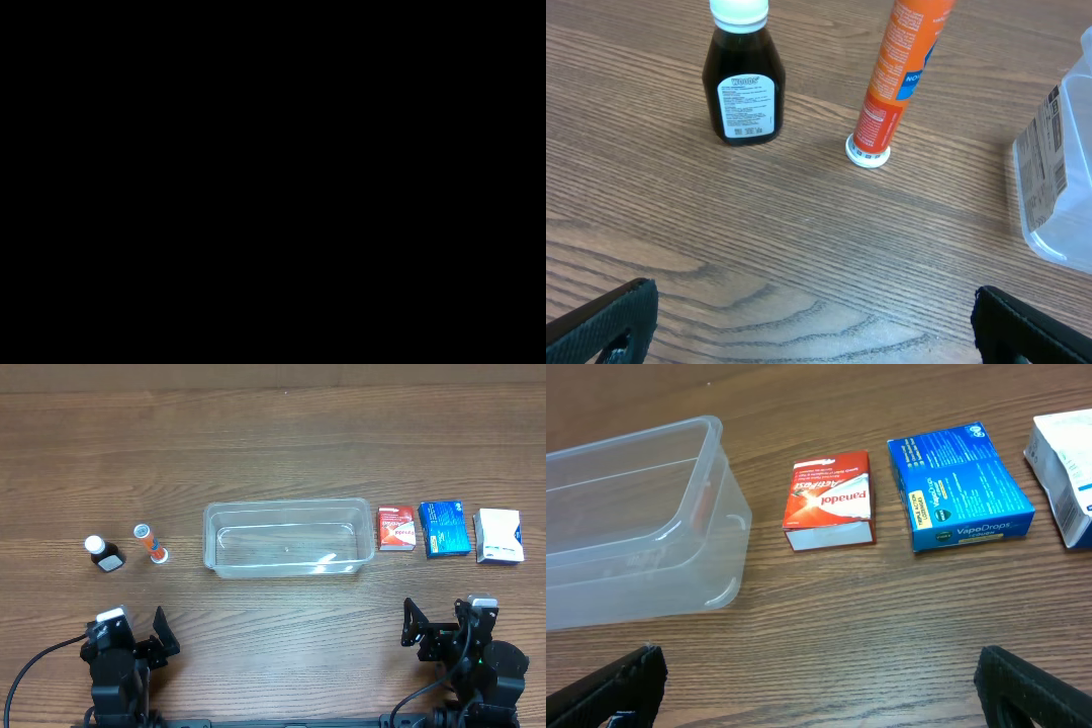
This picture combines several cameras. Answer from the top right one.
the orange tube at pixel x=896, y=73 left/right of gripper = right
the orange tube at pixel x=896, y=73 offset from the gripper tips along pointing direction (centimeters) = 12
